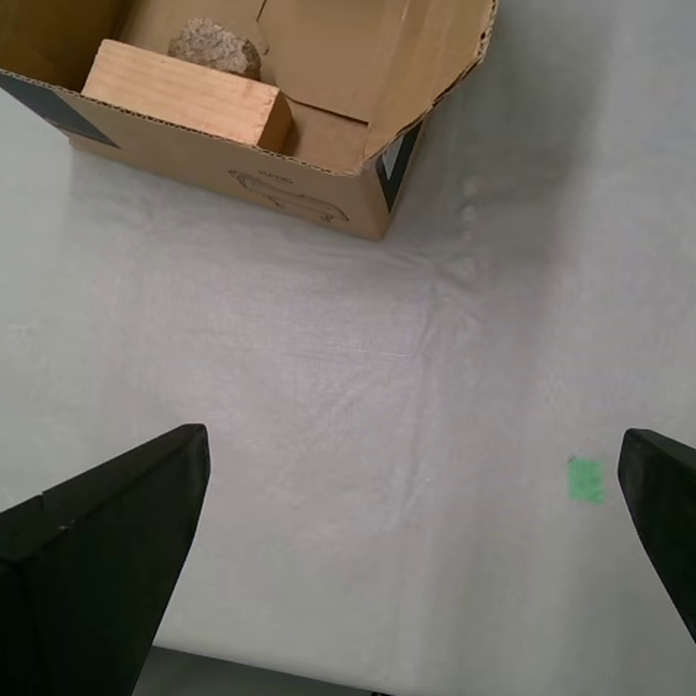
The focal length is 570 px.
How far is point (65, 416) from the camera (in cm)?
33.6
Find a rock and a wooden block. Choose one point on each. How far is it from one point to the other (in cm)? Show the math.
Rock: at (216, 47), depth ~ 32.7 cm
Wooden block: at (188, 97), depth ~ 30.3 cm
Offset in the image plane ~ 4.1 cm
Depth offset = 32.7 - 30.3 = 2.4 cm
Total distance = sqrt(offset in the image plane**2 + depth offset**2) = sqrt(4.1**2 + 2.4**2) = 4.8 cm
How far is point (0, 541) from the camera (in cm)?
6.2
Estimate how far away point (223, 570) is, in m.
0.31
